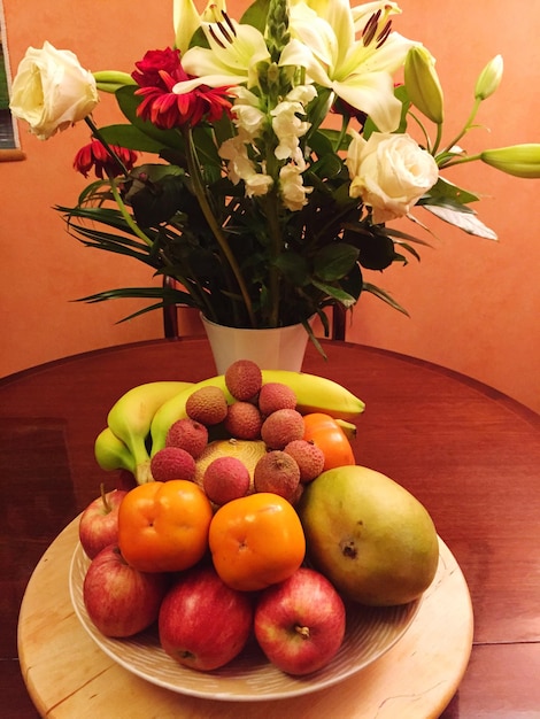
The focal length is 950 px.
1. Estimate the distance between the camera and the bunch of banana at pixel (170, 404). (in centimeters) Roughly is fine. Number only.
93
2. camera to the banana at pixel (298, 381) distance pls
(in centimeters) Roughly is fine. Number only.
96
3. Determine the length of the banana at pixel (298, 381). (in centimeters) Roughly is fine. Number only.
21
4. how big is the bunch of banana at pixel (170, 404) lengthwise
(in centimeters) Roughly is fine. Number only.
25
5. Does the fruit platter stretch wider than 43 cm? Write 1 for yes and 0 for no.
0
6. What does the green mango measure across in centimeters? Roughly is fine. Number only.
10
